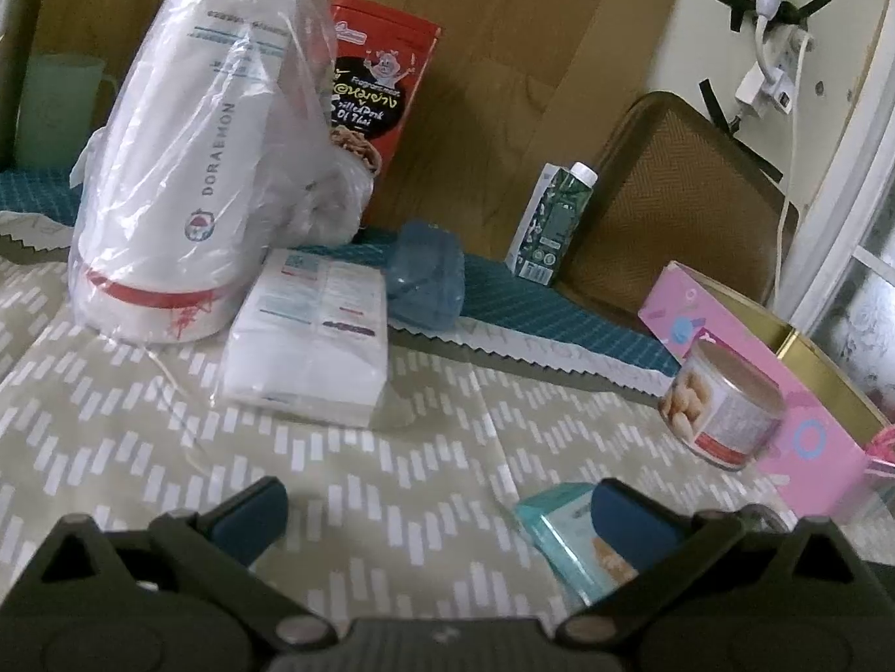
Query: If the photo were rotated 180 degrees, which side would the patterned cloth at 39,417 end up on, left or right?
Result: right
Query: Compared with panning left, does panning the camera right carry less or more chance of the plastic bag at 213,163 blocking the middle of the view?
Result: less
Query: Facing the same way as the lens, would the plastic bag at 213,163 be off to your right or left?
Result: left
